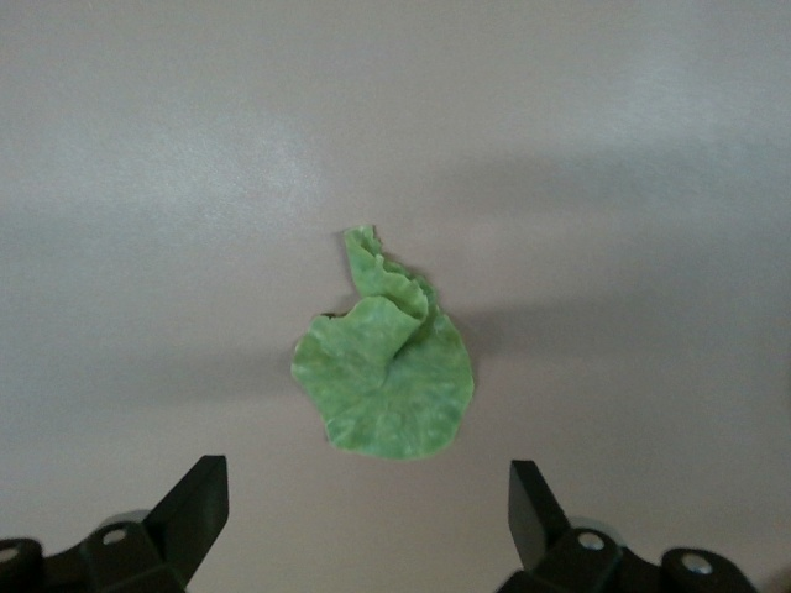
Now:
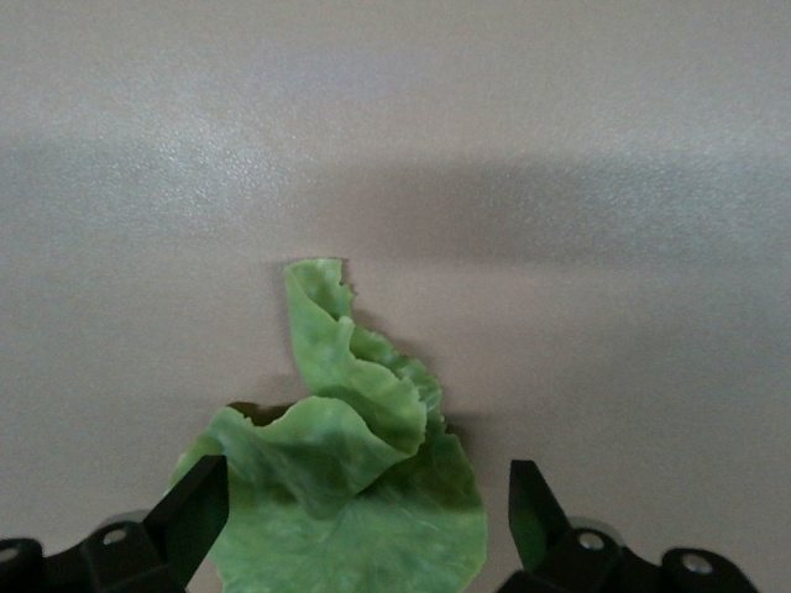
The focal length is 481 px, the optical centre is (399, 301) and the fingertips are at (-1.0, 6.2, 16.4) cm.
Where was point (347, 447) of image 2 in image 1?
[388, 321]
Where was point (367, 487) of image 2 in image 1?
[401, 349]
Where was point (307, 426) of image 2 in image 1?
[365, 313]
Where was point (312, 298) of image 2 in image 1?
[360, 245]
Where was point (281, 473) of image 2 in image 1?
[354, 346]
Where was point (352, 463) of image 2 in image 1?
[392, 331]
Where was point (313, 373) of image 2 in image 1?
[364, 288]
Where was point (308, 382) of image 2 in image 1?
[362, 294]
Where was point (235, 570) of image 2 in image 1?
[332, 410]
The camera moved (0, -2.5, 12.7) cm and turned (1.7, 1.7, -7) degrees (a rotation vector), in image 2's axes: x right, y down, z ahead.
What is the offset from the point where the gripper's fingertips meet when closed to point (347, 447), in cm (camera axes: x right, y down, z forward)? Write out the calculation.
Match in image 1: (388, 321)
Lens distortion: small
With the camera's turn undone = (388, 321) rotated by (-1.7, -1.7, 7) degrees = (370, 333)
Shift in y = 333 − 447 = -114 px
Pixels from centre = 333 − 301 = 32 px
Depth = (focal length × move down − pixels from centre × move ahead) ÷ shift = (481 × (-2.5) − 32 × 12.7) ÷ (-114) = (-1202.5 − 406.4) ÷ (-114) = -1608.9 ÷ (-114) = 14.1 cm
Right of the camera = (x − centre x) × depth ÷ focal length = (347 − 399) × 14.1 ÷ 481 = -1.5 cm
Down from the camera = (y − centre y) × depth ÷ focal length = (447 − 301) × 14.1 ÷ 481 = 4.3 cm
Offset = (right, down, depth) − fingertips = (-1.5, 4.3, 14.1) − (-1.0, 6.2, 16.4) = (-0.5, -1.9, -2.3) cm
Between the fingers? no
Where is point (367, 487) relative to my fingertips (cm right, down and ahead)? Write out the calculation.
Match in image 1: (401, 349)
Lens distortion: small
With the camera's turn undone = (401, 349) rotated by (-1.7, -1.7, 7) degrees = (380, 362)
Shift in y = 362 − 487 = -125 px
Pixels from centre = 362 − 301 = 61 px
Depth = (focal length × move down − pixels from centre × move ahead) ÷ shift = (481 × (-2.5) − 61 × 12.7) ÷ (-125) = (-1202.5 − 774.7) ÷ (-125) = -1977.2 ÷ (-125) = 15.8 cm
Right of the camera = (x − centre x) × depth ÷ focal length = (367 − 399) × 15.8 ÷ 481 = -1.1 cm
Down from the camera = (y − centre y) × depth ÷ focal length = (487 − 301) × 15.8 ÷ 481 = 6.1 cm
Offset = (right, down, depth) − fingertips = (-1.1, 6.1, 15.8) − (-1.0, 6.2, 16.4) = (-0.1, -0.1, -0.6) cm
Between the fingers? yes
